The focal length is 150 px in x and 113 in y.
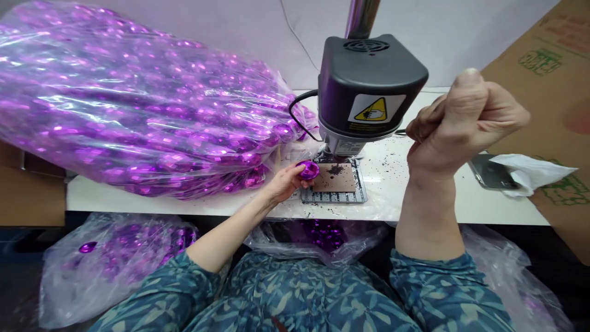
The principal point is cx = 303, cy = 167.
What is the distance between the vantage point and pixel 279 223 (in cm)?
51.0

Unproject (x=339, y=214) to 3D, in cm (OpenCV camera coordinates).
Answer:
(9.3, 16.3, 37.8)

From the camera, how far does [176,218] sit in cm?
84.5

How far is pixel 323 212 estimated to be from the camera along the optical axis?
1.251ft

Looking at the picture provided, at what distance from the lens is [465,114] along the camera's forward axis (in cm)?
10.9

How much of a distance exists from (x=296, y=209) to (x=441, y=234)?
0.282 metres

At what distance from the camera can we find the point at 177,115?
0.353 m

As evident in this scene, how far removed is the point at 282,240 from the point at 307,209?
0.179 meters

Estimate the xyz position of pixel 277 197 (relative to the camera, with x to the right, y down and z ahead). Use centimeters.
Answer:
(-5.4, 8.8, 31.0)

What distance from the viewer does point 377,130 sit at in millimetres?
145

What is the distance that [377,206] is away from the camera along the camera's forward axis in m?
0.380

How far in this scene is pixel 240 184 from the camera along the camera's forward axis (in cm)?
39.5

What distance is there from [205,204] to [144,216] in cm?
82.2

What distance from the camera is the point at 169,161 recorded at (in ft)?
0.860

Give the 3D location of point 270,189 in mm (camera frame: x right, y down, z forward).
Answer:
(-67, 61, 298)
